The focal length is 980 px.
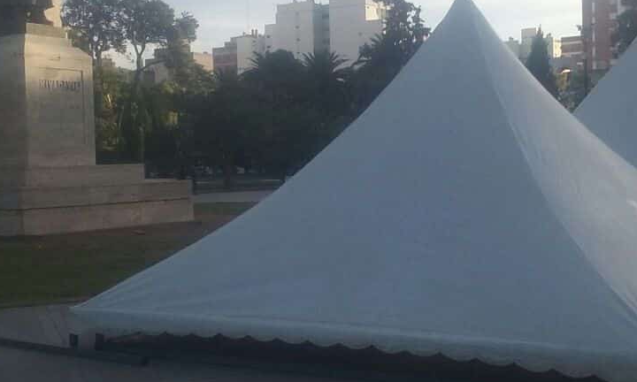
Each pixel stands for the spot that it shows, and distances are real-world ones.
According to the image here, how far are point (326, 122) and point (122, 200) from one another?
91.3 feet

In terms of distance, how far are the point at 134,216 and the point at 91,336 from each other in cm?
1169

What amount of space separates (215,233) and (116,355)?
155cm

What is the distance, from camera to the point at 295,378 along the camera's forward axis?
7.93 meters

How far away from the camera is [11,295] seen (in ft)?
42.0

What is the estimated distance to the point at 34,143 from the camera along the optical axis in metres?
19.9

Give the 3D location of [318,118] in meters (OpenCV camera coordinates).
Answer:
(0.03, -3.51, 47.59)

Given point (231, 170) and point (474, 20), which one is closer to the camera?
point (474, 20)

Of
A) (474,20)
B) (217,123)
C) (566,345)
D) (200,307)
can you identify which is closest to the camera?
(566,345)

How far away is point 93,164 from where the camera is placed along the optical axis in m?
21.2

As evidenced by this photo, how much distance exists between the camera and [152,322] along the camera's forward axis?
842 centimetres

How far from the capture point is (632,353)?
20.9 feet

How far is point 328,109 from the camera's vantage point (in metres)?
51.8

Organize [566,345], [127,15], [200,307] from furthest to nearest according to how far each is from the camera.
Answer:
[127,15], [200,307], [566,345]

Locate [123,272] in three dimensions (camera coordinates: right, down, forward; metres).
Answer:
(-2.83, 1.19, 14.37)

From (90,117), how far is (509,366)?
15.0 meters

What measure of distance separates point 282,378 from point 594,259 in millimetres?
2642

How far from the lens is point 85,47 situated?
60187 millimetres

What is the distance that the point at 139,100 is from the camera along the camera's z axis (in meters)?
44.1

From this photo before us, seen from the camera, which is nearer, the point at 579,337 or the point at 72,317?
the point at 579,337

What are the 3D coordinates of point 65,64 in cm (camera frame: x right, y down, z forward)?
(-531, -265, 2070)

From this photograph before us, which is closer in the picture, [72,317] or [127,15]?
[72,317]

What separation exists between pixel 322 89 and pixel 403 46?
17.2 ft
